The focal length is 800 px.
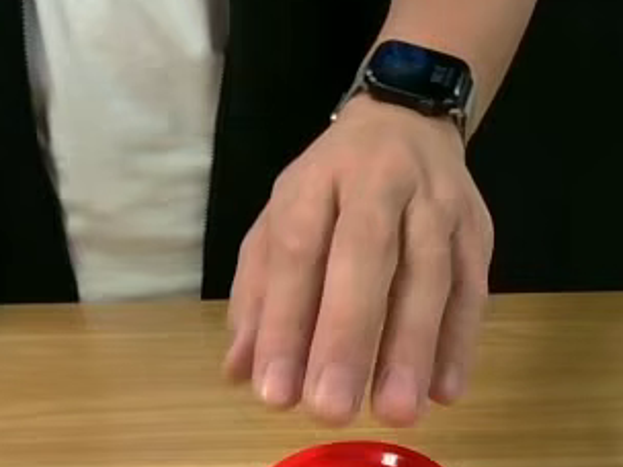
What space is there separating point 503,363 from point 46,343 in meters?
0.330

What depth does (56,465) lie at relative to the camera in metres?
0.441

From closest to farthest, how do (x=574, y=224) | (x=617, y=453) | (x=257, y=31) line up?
1. (x=617, y=453)
2. (x=257, y=31)
3. (x=574, y=224)

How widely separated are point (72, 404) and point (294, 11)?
12.73 inches

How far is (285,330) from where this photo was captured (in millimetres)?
235

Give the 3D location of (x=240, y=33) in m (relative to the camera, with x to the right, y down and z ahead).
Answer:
(-0.052, -0.148, 0.612)

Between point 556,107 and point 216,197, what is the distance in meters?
0.380

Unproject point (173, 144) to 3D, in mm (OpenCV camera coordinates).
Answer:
(-110, -71, 657)

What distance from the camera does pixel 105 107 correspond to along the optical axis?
0.643 m

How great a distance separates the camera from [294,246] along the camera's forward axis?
0.802 feet

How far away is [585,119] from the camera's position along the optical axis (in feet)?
2.704

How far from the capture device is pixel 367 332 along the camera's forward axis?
0.741ft

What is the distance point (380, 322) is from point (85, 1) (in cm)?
47.3

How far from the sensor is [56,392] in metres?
0.518

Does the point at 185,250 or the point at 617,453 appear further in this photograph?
the point at 185,250

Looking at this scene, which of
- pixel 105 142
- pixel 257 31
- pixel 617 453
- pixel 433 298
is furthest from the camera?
pixel 105 142

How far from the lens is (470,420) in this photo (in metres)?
0.460

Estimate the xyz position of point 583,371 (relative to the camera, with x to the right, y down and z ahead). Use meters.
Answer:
(0.178, 0.091, 0.506)

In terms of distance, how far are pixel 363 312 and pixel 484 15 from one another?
0.738 feet

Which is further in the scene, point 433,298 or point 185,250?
point 185,250

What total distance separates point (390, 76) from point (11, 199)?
17.48 inches

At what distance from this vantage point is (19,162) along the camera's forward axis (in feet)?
2.159

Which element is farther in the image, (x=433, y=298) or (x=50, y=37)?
(x=50, y=37)
